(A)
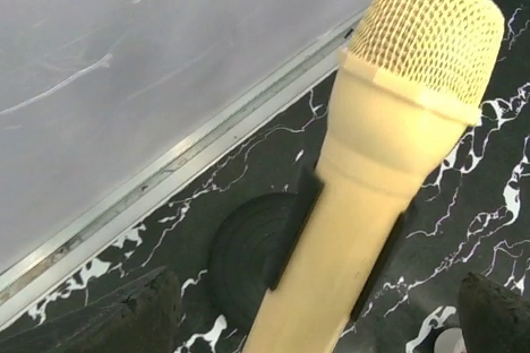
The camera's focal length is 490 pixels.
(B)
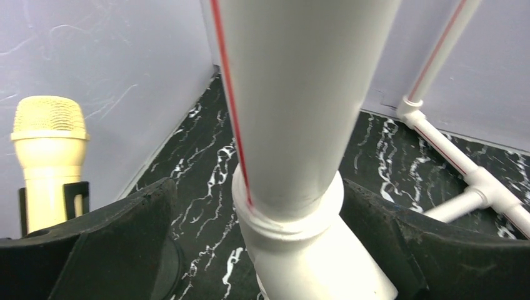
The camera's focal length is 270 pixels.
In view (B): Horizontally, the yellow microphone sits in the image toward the left.
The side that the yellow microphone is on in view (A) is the right.
